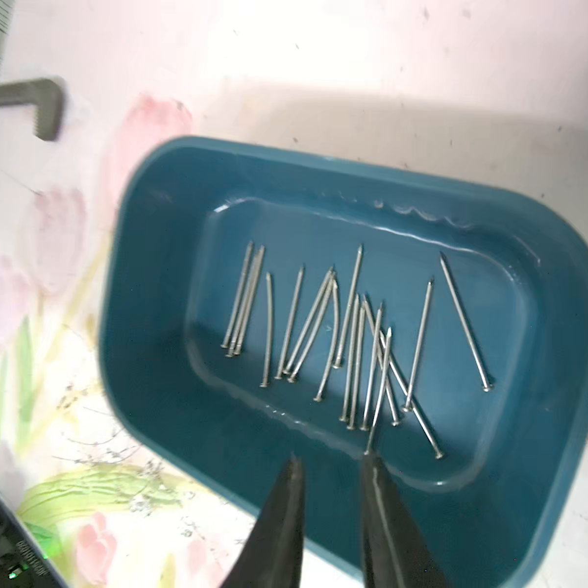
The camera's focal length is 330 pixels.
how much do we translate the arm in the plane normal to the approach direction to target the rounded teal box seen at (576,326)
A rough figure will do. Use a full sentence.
In the wrist camera view, aligning the jaws with the rounded teal box seen at (576,326) takes a move of 4 inches right and 1 inch up.
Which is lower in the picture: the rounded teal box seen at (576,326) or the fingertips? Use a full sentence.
In the picture, the fingertips appear lower than the rounded teal box seen at (576,326).
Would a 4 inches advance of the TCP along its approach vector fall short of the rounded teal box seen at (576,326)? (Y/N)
N
